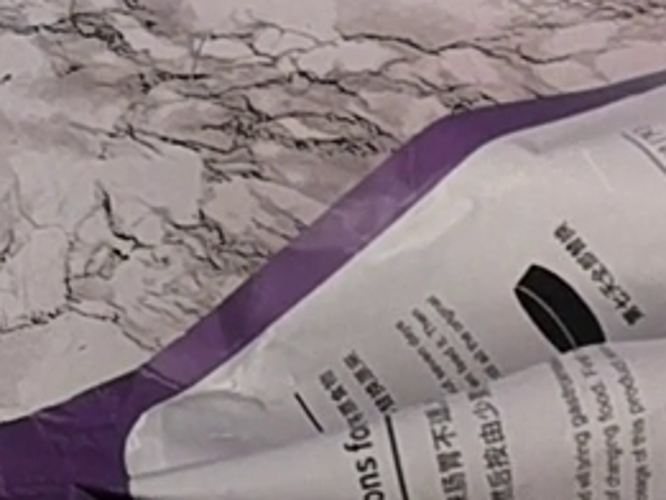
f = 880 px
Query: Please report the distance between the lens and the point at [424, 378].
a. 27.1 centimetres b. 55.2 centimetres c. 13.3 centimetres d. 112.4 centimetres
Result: c
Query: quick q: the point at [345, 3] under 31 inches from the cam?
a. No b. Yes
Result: b
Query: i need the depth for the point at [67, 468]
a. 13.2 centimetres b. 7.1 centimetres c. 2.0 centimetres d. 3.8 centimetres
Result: a
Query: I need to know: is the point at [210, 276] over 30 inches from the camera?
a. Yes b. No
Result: b
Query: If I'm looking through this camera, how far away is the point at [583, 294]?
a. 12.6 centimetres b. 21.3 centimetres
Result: a
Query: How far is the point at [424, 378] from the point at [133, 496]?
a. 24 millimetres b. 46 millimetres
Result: b
